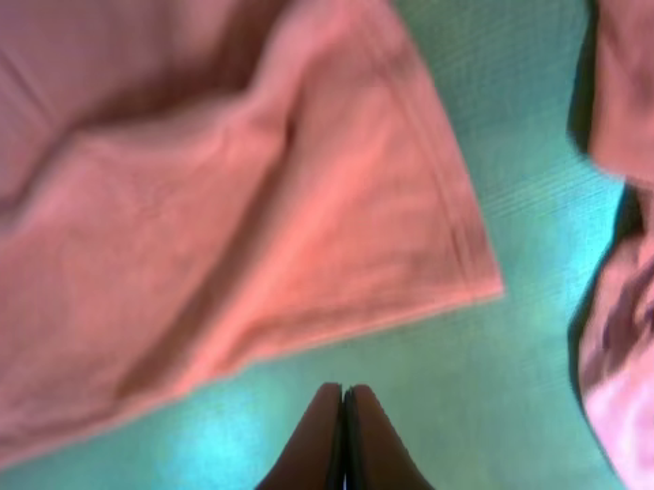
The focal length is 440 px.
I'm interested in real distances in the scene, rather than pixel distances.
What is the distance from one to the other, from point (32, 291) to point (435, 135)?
0.245m

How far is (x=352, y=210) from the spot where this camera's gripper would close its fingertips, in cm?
12.0

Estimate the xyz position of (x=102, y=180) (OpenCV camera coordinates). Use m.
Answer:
(-0.112, -0.032, 0.224)

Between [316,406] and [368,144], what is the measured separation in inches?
5.21

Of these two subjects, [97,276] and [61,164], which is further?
[97,276]

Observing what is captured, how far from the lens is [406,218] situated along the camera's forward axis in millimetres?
202

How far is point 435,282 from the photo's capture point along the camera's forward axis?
21.2 cm

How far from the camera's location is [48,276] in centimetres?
25.9

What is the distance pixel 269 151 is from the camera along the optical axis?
0.200 metres

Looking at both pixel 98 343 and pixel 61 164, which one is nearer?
pixel 61 164

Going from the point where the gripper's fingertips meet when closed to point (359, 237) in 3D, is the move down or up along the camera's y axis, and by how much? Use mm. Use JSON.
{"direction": "up", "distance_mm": 38}

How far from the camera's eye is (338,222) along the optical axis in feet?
0.679

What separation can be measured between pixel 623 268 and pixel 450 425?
126 mm

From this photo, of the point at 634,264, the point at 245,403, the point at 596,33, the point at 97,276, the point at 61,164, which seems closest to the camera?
the point at 596,33

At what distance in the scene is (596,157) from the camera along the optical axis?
0.563 ft

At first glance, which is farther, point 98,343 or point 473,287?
point 98,343

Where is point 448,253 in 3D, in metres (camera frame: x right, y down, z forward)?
(0.057, 0.004, 0.203)

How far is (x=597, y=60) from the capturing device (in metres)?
0.161

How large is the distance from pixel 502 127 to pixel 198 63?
0.134 m

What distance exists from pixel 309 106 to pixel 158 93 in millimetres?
73

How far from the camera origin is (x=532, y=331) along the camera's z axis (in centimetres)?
21.7

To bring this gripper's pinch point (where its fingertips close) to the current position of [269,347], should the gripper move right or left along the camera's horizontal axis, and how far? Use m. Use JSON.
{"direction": "left", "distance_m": 0.035}

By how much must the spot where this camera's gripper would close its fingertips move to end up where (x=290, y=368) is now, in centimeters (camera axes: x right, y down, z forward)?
(-2.4, 3.6, 16.1)

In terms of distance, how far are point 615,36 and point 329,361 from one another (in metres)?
0.198

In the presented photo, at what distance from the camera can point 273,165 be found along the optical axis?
0.667 ft

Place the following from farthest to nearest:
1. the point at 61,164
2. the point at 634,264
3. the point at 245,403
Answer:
the point at 245,403 → the point at 61,164 → the point at 634,264

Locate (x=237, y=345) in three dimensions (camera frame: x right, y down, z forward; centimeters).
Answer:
(-4.9, 5.5, 24.5)
